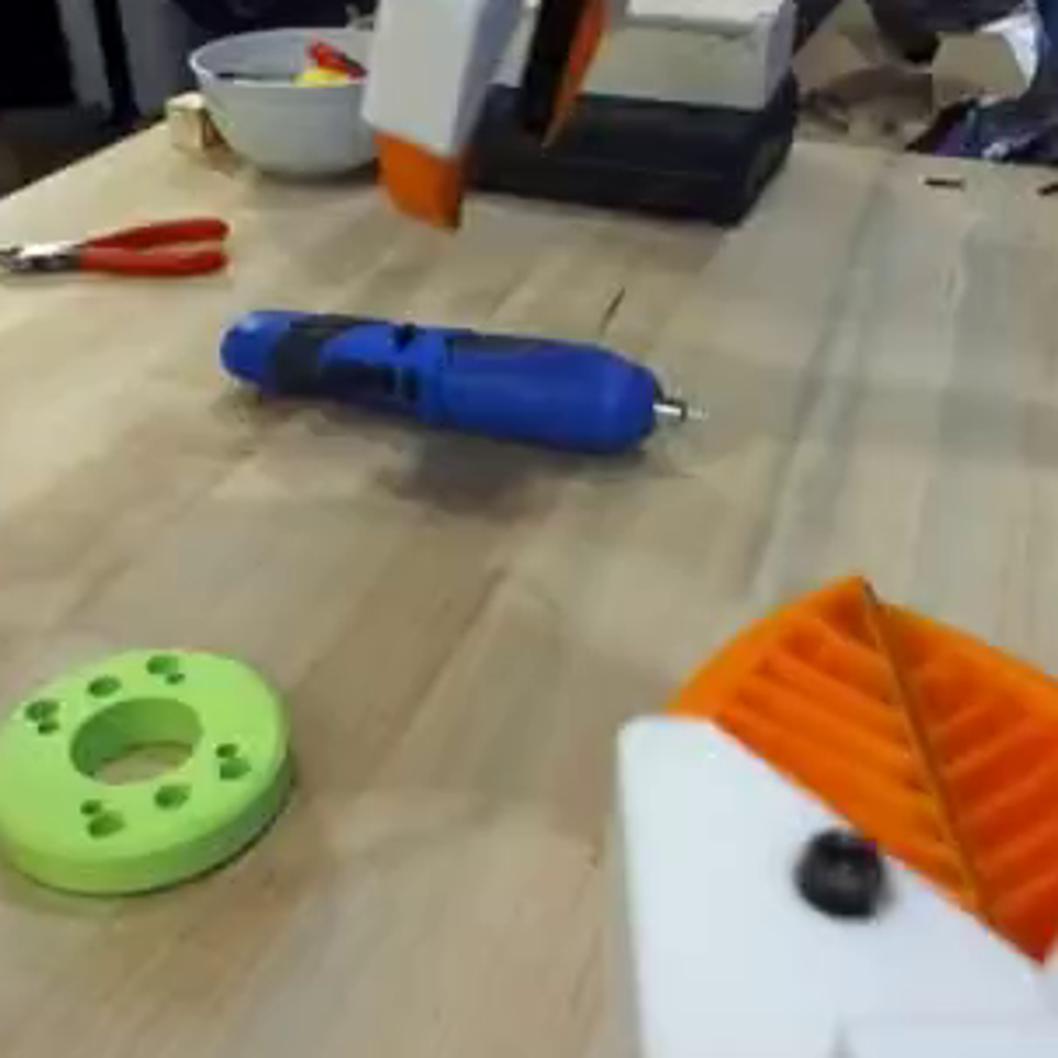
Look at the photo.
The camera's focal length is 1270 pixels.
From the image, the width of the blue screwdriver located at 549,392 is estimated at 2 inches.
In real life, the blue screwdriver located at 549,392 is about 9 inches long.
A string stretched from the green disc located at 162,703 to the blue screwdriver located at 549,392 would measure 9 inches.
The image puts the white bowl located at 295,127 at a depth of 32 inches.
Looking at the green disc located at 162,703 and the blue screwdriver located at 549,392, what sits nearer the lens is the green disc.
